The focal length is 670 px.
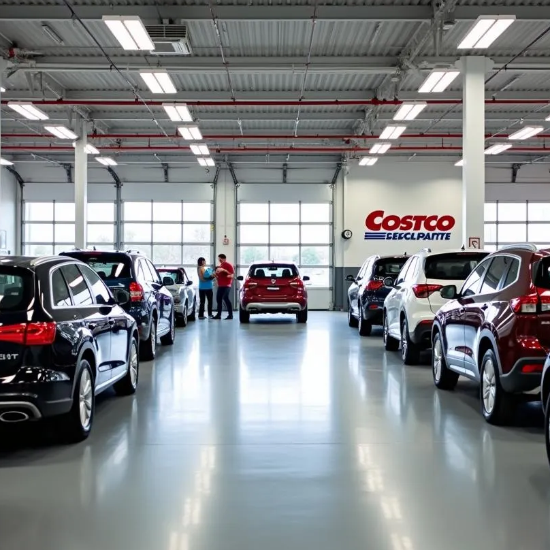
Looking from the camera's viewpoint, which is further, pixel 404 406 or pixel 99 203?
pixel 99 203

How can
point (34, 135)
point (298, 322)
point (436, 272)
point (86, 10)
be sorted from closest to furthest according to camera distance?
1. point (436, 272)
2. point (86, 10)
3. point (298, 322)
4. point (34, 135)

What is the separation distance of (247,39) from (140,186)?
1328 centimetres

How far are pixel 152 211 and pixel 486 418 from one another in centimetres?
2083

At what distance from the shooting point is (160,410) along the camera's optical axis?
21.5ft

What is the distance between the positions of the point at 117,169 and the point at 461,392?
2035cm

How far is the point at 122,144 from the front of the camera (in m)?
23.3

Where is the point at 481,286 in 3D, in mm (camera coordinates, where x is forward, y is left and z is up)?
(6563, -2017, -110)

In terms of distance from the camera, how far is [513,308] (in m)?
5.45

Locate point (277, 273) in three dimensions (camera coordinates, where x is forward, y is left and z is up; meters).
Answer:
(17.53, -0.06, 0.04)

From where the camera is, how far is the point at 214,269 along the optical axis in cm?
2255

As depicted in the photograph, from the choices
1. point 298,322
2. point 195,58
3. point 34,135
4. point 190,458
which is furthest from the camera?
point 34,135

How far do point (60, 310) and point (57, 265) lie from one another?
0.57 meters

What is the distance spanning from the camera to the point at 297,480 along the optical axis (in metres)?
4.35

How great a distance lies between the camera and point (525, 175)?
2568 centimetres

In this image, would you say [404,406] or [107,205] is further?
[107,205]

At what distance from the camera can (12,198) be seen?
83.4 feet

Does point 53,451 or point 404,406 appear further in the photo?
point 404,406

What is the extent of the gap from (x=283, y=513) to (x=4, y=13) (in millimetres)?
10585

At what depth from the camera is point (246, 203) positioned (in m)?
25.2

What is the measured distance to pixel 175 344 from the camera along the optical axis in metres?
12.6

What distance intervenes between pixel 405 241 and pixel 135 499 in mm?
21796

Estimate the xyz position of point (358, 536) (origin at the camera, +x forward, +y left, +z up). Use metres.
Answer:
(3.36, -0.42, -1.31)
